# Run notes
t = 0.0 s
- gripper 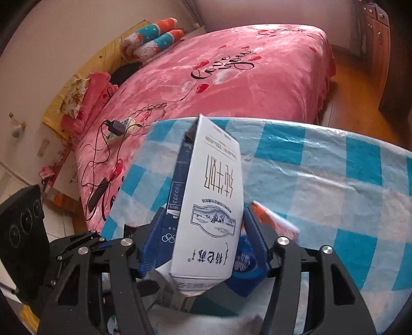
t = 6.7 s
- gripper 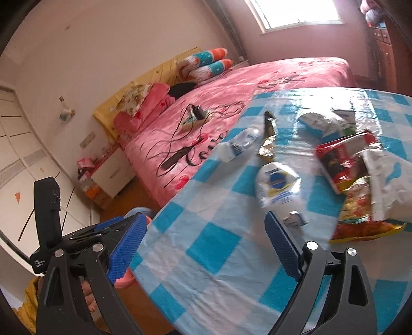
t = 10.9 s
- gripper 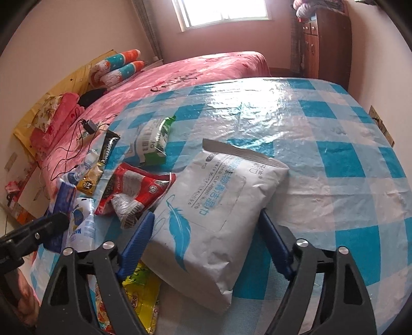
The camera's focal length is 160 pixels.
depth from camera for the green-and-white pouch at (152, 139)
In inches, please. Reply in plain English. Looks like 7.5 inches.
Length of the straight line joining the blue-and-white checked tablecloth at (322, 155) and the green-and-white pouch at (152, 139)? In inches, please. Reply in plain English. I'd say 8.1 inches.
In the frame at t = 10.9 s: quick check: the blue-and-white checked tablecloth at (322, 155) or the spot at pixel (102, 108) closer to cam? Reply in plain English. I'd say the blue-and-white checked tablecloth at (322, 155).
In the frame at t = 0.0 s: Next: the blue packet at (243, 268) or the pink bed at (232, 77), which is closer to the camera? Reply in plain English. The blue packet is closest.
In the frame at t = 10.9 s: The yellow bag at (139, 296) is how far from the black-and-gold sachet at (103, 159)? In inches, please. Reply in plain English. About 8.9 inches, straight-line.
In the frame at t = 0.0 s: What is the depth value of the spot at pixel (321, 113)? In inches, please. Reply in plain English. The depth is 29.9 inches.
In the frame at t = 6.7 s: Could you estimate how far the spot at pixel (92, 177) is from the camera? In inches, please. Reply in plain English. Its depth is about 58.1 inches.
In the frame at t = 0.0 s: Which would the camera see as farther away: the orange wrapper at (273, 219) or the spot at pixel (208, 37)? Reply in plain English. The spot at pixel (208, 37) is the more distant one.
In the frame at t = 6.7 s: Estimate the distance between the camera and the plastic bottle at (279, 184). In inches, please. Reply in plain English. 7.1 inches, roughly.
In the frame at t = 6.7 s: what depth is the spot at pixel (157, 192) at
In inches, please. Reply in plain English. Approximately 22.1 inches.
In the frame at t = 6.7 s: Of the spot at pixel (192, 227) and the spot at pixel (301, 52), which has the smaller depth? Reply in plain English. the spot at pixel (192, 227)
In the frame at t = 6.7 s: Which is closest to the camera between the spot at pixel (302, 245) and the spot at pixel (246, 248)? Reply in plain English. That would be the spot at pixel (302, 245).
